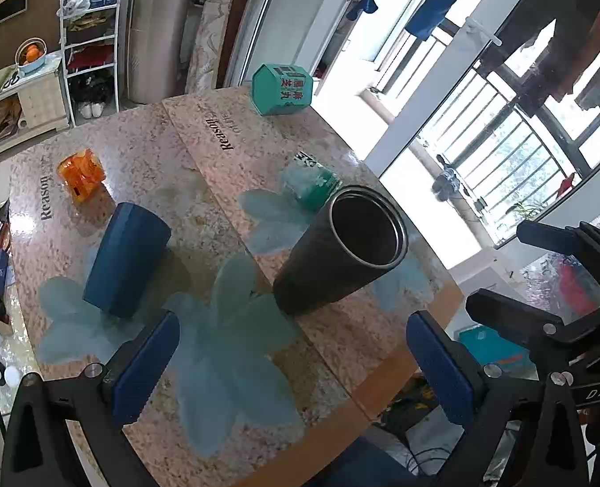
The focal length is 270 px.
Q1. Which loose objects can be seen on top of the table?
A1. Two dark cups, an orange item, a green container and a clear-and-green item.

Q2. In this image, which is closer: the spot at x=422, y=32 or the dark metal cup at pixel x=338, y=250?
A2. The dark metal cup at pixel x=338, y=250.

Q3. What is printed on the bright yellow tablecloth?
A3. The table surface isn't bright yellow; it is a speckled pinkish-brown with pale blue-green flower shapes and the word "Reasely".

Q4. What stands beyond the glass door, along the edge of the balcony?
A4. A railing with vertical bars runs along the edge of the balcony beyond the glass door.

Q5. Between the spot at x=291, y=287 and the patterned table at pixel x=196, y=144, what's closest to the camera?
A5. The spot at x=291, y=287.

